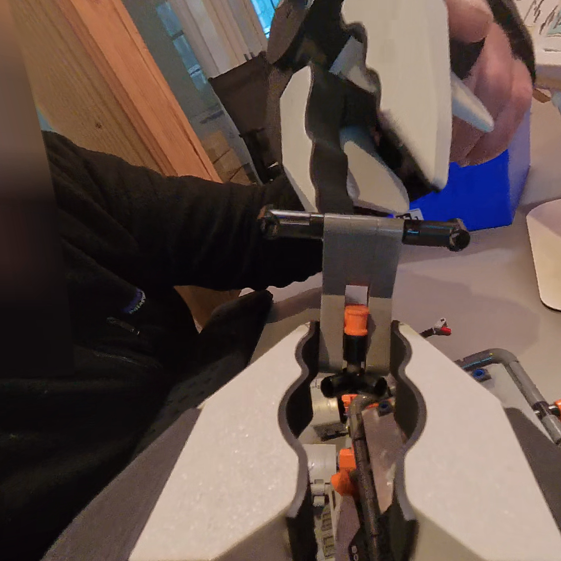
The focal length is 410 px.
<question>Checking: how far is the spot at pixel column 400, row 202 from my camera right now?
a: 0.189 m
b: 0.530 m
c: 0.317 m</question>
<answer>a</answer>
<question>Checking: how far is the spot at pixel column 458, row 477 from my camera right now?
a: 0.126 m
b: 0.066 m
c: 0.241 m</question>
<answer>b</answer>
<question>Checking: how far is the spot at pixel column 47, row 4 from my camera right now?
a: 0.382 m
b: 0.815 m</question>
<answer>b</answer>
<question>Checking: how far is the spot at pixel column 412, row 21 from my camera right now?
a: 0.134 m
b: 0.065 m</question>
<answer>a</answer>
